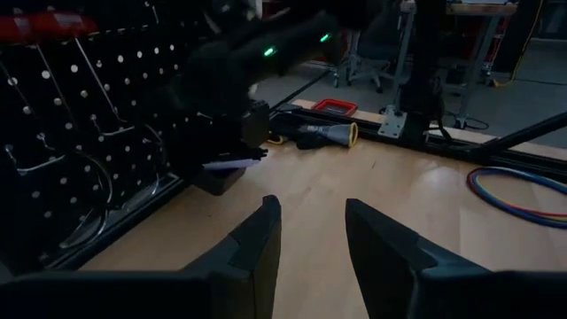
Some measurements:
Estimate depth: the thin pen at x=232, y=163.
0.441 m.
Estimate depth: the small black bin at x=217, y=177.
0.424 m.
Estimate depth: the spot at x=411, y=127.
0.682 m.
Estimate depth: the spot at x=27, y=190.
0.338 m.
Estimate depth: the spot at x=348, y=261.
0.409 m.
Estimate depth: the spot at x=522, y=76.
3.740 m.
